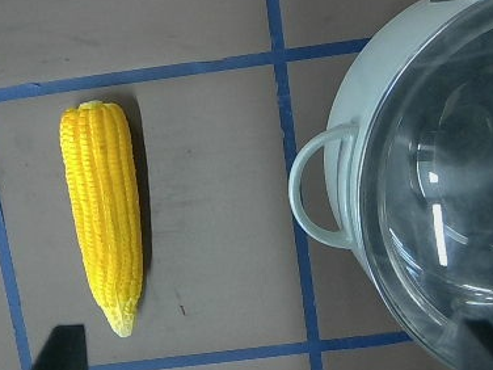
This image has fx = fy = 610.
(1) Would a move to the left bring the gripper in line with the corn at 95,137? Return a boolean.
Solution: true
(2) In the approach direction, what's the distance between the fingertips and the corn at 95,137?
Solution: 10.8 inches ahead.
